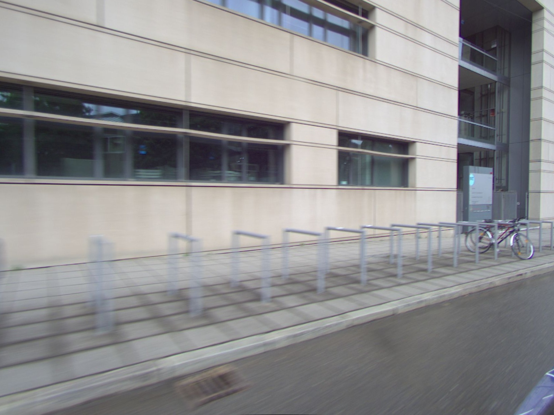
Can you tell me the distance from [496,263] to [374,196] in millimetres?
4545

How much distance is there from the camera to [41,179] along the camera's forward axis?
643 cm

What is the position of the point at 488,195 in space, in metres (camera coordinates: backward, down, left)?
(-17.06, -0.60, -10.56)

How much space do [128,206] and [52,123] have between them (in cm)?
218

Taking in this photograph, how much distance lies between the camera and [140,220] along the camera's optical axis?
7474mm

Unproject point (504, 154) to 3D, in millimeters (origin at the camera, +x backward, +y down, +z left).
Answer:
(-23646, -3555, -15796)

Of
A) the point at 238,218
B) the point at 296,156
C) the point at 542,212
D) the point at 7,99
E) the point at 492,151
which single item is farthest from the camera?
the point at 492,151

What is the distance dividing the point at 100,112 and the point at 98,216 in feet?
7.27

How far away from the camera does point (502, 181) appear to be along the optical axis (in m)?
23.8

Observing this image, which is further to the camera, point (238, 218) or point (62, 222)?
point (238, 218)

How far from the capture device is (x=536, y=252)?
9.07 metres

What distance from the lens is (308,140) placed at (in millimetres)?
10031

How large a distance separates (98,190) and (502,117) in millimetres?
26235

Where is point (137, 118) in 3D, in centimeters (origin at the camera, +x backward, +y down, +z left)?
(-790, -198, 319)

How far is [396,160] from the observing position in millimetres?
13779

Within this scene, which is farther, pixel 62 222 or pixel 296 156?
pixel 296 156

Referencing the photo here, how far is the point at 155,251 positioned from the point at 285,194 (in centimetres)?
375

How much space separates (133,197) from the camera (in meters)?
7.38

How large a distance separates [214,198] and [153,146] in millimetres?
1852

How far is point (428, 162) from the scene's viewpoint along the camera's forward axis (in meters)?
13.5

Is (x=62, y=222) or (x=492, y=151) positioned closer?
(x=62, y=222)

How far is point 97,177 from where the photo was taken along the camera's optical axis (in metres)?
7.48

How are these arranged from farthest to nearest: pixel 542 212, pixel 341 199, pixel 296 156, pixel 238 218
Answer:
pixel 542 212 → pixel 341 199 → pixel 296 156 → pixel 238 218
